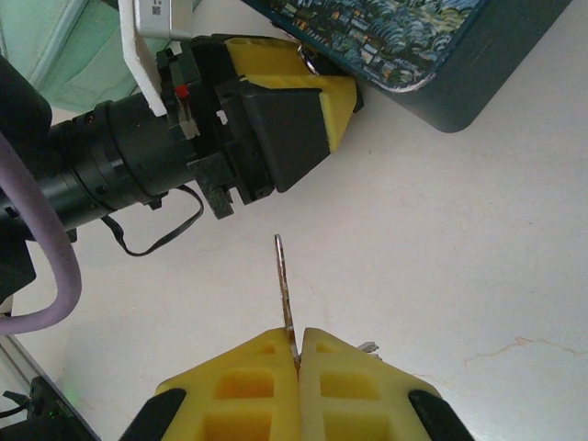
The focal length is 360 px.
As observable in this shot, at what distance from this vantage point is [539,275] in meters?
0.167

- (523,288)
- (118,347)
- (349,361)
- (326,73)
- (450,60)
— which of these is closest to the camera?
(349,361)

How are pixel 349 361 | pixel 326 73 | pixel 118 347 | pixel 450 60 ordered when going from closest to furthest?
pixel 349 361, pixel 450 60, pixel 326 73, pixel 118 347

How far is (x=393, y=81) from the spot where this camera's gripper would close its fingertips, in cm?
10.1

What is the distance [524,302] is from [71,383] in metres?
0.514

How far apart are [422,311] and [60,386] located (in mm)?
502

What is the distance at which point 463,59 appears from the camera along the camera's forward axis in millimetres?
131

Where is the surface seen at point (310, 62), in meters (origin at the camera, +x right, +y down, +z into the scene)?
(0.011, -0.096, 0.218)

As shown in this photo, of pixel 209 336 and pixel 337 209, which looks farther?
pixel 209 336

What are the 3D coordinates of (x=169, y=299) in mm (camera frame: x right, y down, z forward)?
(-115, 74, 337)

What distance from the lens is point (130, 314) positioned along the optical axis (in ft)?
1.238

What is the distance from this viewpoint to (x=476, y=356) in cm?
18.1

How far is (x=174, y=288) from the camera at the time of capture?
1.096 ft

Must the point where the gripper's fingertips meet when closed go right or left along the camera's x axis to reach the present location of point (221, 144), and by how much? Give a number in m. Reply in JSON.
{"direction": "left", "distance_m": 0.036}

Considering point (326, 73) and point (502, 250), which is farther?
point (326, 73)

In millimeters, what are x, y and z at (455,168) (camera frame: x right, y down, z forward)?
(87, -28, 191)

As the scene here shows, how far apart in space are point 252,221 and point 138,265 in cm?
16.6

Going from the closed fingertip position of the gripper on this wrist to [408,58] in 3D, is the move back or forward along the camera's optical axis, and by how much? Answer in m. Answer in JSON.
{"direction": "forward", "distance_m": 0.037}

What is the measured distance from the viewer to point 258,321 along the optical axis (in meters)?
0.270

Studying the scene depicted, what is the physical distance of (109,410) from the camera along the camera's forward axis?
396mm

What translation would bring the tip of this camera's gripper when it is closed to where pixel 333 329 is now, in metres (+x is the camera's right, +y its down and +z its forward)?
(0.025, 0.036, 0.137)

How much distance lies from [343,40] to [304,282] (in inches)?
6.01

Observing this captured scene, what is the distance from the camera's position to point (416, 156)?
20.4 cm

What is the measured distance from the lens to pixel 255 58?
0.722 feet

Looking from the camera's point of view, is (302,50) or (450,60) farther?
(302,50)

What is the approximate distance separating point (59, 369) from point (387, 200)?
50.4 centimetres

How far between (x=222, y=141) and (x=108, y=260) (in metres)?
0.306
